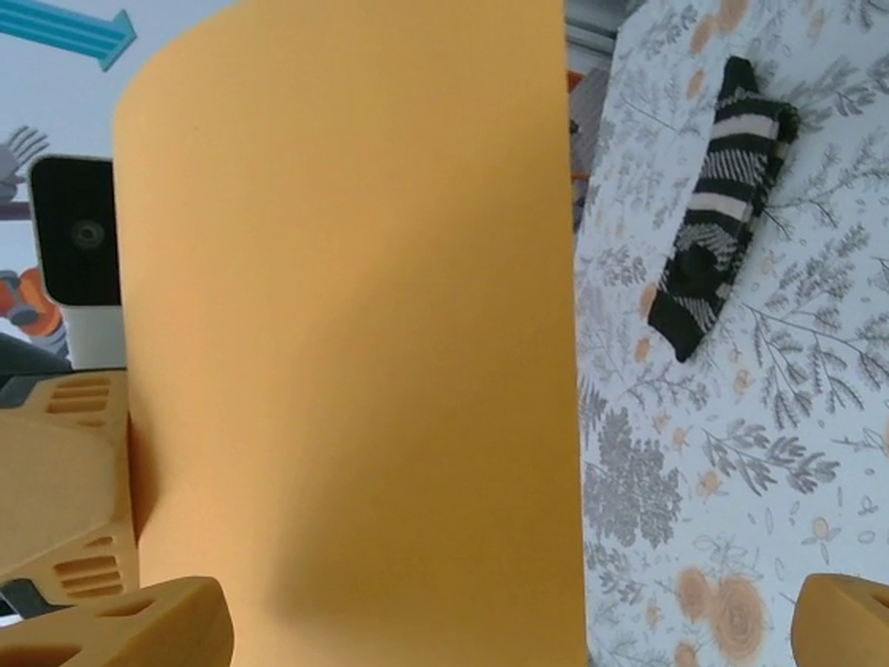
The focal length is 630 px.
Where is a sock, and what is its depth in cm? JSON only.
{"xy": [755, 127], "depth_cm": 35.8}
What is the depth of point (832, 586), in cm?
8.4
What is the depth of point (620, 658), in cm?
44.2
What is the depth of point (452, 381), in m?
0.082
